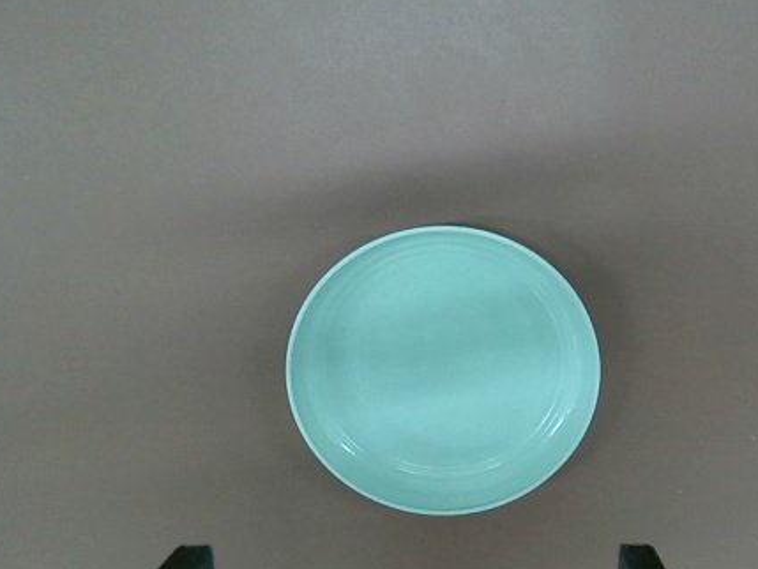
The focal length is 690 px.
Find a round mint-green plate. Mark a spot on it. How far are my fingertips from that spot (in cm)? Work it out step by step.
Where the fingertips would meet: at (418, 559), depth ~ 16.4 cm
Round mint-green plate: at (446, 363), depth ~ 45.0 cm
Forward = object depth - fingertip depth = 45.0 - 16.4 = 28.6 cm
Right of the fingertips ~ 0.0 cm
Down from the fingertips ~ -2.1 cm
Straight-line distance = sqrt(forward**2 + right**2 + down**2) = sqrt(28.6**2 + 0.0**2 + (-2.1)**2) = 28.7 cm
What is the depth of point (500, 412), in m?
0.459
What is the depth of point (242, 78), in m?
0.400
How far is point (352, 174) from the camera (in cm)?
41.7
